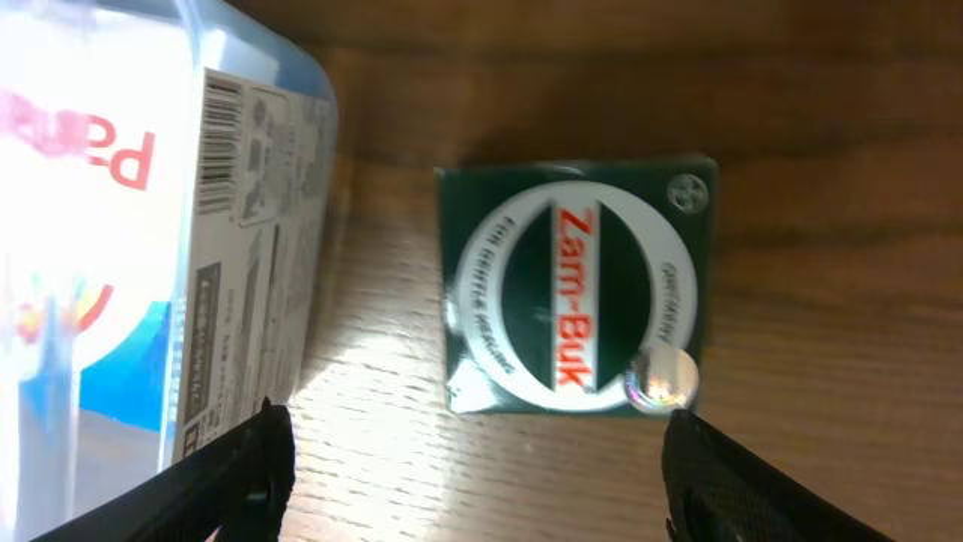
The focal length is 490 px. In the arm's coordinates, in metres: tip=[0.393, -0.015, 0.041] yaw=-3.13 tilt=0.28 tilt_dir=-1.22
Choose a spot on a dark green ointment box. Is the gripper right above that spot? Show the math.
Dark green ointment box: at (577, 238)
Where the gripper would land: (487, 389)
Gap right in the picture ≈ 0.020 m
Gap up in the picture ≈ 0.039 m
Picture right, in the arm's axes = (cos(yaw), sin(yaw)) = (cos(-3.13), sin(-3.13)) = (-1.000, -0.012)
Picture up, in the arm's axes = (-sin(yaw), cos(yaw)) = (0.012, -1.000)
Move = gap right × picture right + gap up × picture up = 0.020 × (-1.000, -0.012) + 0.039 × (0.012, -1.000) = (-0.020, -0.039) m
New position = tip + move = (0.393, -0.015) + (-0.020, -0.039) = (0.373, -0.054) m
Length of the move = √((-0.020)² + (-0.039)²) = 0.044 m
Lined up (within 0.02 m)? 0.044 ≥ 0.02, so no
